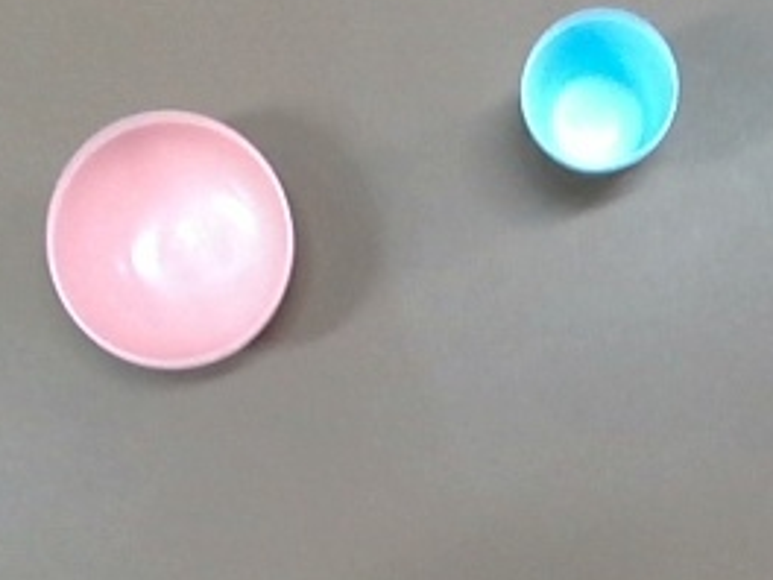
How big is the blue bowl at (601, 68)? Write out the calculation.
Actual span ≈ 8.4 cm
Edges: (600, 10), (600, 171)
Span in the image = 171 - 10 = 161 px
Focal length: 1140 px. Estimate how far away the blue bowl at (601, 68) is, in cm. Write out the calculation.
Distance = focal length × actual span / span in the image = 1140 × 8.4 / 161 = 59.5 cm
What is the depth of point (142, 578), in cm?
66.6
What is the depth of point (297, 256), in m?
0.65
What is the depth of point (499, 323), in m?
0.64
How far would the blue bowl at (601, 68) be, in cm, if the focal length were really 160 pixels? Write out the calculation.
Distance = focal length × actual span / span in the image = 160 × 8.4 / 161 = 8.3 cm
